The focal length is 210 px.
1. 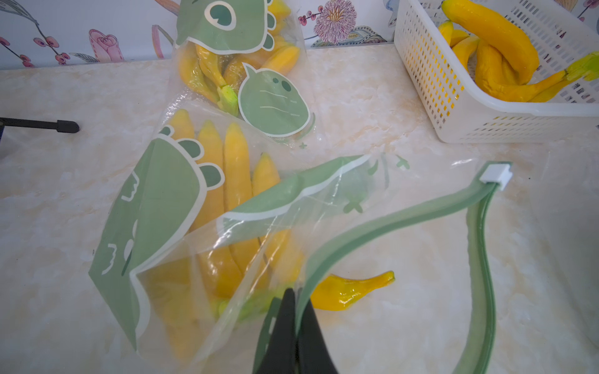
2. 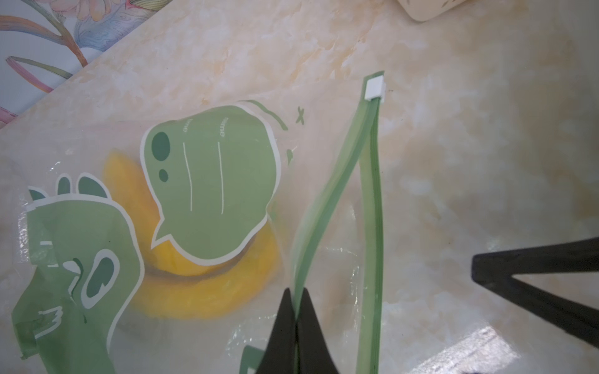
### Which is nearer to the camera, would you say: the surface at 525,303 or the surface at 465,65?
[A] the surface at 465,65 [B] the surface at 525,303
B

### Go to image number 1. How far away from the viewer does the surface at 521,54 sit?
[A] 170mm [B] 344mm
B

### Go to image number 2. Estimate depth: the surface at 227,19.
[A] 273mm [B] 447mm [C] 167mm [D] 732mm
A

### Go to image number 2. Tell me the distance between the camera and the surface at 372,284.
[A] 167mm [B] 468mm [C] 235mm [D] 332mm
A

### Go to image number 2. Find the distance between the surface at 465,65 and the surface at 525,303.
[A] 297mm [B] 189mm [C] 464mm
B

